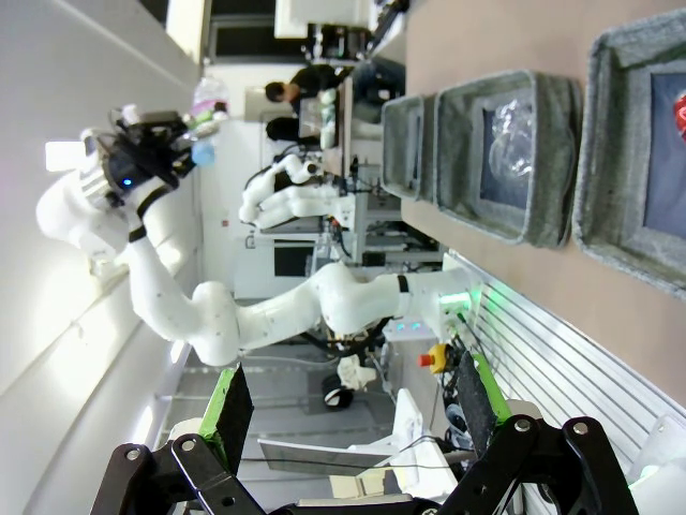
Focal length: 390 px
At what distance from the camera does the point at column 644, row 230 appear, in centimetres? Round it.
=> Around 31 centimetres.
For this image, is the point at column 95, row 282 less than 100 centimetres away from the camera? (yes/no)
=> No.
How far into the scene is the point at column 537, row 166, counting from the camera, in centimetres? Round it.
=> Around 40 centimetres.
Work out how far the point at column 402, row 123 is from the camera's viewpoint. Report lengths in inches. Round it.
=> Around 39 inches.
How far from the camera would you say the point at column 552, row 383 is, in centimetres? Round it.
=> Around 65 centimetres.
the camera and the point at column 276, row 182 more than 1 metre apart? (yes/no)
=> Yes.
